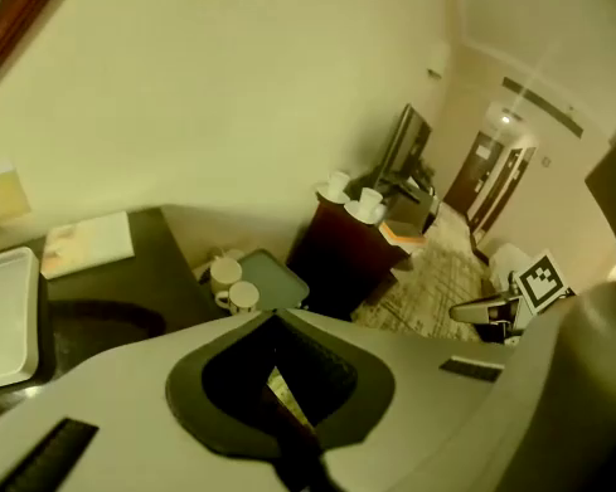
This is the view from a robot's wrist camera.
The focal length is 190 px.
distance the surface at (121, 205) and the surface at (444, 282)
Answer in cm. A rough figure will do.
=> 243
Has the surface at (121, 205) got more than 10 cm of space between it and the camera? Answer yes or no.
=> yes
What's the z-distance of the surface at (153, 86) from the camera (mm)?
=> 194
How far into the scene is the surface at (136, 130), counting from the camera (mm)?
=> 225
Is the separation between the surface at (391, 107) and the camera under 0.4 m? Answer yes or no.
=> no
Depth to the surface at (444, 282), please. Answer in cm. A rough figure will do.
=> 185
